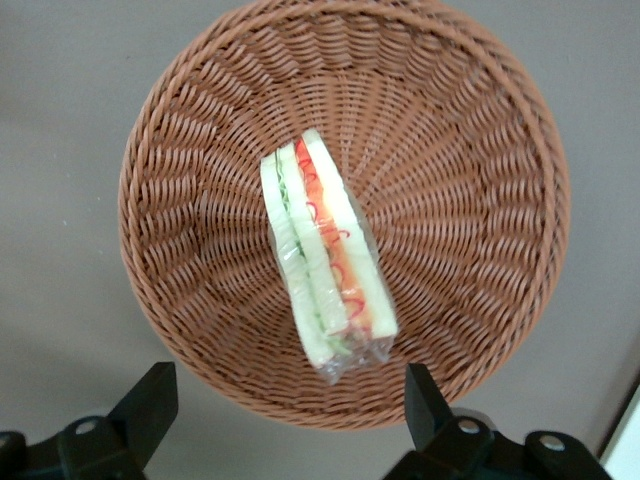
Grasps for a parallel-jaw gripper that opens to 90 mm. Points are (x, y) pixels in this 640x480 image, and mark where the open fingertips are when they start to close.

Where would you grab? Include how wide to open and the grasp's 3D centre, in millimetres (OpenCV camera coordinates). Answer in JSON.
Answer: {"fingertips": [[273, 313], [394, 237]], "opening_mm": 80, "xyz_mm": [5, 17, 213]}

